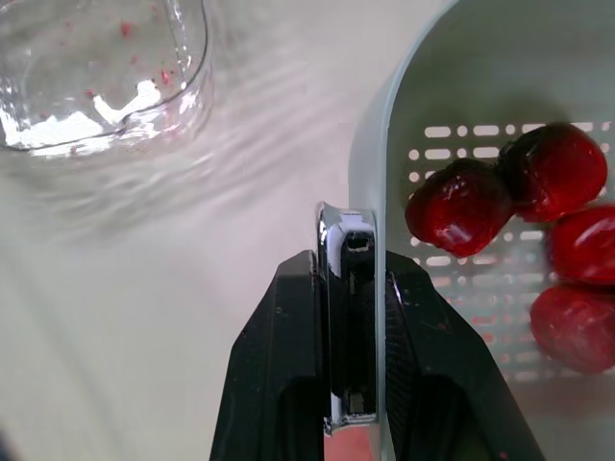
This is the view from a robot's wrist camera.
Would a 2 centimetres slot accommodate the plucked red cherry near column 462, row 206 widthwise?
no

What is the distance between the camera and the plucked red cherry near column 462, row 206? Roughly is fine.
about 12 centimetres

